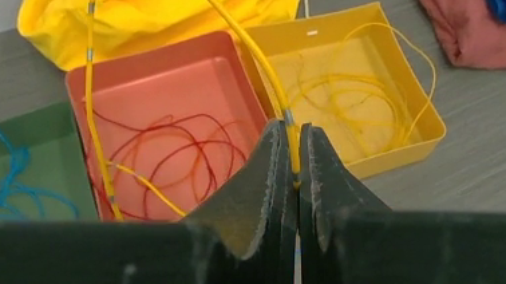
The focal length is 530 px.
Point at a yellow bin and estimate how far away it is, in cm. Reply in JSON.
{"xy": [352, 86], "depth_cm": 67.6}
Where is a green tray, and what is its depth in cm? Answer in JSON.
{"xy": [46, 130], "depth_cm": 56.3}
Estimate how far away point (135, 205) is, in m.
0.548
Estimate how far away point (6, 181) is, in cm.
54.5
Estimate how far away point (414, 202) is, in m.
0.597
